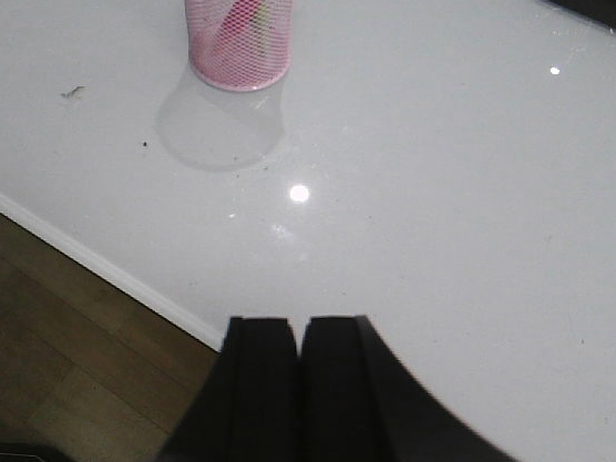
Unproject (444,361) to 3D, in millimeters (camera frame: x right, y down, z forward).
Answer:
(81, 77, 332)

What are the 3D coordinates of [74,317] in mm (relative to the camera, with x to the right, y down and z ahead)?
(-456, 169, 1066)

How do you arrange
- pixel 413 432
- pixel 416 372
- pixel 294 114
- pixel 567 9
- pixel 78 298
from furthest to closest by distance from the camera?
pixel 78 298 > pixel 567 9 > pixel 294 114 > pixel 416 372 > pixel 413 432

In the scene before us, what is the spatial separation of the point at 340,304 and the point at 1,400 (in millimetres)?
887

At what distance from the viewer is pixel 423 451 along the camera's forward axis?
74 millimetres

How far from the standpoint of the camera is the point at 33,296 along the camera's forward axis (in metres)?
1.08

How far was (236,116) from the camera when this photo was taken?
0.41m

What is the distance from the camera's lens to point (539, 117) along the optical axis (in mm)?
445

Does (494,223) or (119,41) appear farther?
(119,41)

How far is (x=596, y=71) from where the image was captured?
482 millimetres

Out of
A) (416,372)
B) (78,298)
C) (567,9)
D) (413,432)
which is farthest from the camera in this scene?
(78,298)

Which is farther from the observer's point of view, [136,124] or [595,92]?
[595,92]

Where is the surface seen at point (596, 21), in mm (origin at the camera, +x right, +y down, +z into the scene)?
(268, -195, 515)

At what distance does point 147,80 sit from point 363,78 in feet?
0.57

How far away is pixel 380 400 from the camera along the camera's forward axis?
0.279 ft

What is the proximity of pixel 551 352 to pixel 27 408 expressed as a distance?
0.94 metres

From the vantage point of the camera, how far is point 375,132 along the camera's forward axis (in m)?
0.42

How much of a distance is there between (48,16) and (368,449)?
0.48 m

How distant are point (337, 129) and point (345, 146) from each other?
0.02 m

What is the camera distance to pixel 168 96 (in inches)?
16.36

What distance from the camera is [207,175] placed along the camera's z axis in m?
0.38

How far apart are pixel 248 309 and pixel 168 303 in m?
0.05

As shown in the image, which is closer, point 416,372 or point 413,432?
point 413,432
